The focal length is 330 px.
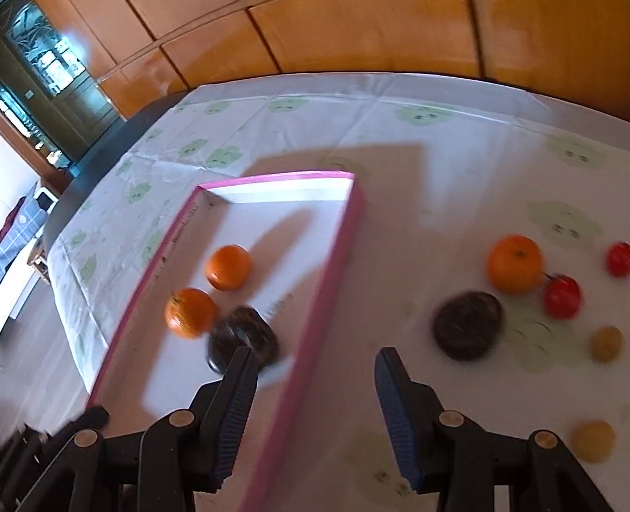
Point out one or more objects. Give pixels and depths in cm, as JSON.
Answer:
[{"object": "dark brown round fruit", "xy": [241, 338], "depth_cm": 20.9}, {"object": "pink-rimmed white tray", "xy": [322, 299], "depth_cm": 21.4}]

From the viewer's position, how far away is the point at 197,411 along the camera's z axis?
3.11 inches

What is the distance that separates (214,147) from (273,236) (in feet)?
0.77

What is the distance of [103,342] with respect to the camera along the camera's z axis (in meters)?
0.31

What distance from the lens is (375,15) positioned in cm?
35.5

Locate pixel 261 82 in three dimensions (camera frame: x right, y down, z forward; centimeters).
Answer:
(-9.7, -31.7, 54.0)

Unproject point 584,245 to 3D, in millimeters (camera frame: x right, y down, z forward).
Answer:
(201, -10, 187)

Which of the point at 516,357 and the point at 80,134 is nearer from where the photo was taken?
the point at 516,357

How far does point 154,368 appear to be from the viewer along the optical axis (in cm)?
25.7

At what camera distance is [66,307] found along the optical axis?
39.6cm

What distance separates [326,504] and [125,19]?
3.434ft

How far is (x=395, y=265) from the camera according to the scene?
0.24 metres

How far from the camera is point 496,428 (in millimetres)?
153

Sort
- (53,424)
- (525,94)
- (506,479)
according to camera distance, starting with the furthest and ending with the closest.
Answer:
1. (53,424)
2. (525,94)
3. (506,479)

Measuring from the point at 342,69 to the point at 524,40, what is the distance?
29.1 cm

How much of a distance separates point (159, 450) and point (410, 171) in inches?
11.06

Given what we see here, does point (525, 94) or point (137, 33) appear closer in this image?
point (525, 94)

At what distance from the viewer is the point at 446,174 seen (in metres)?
0.27
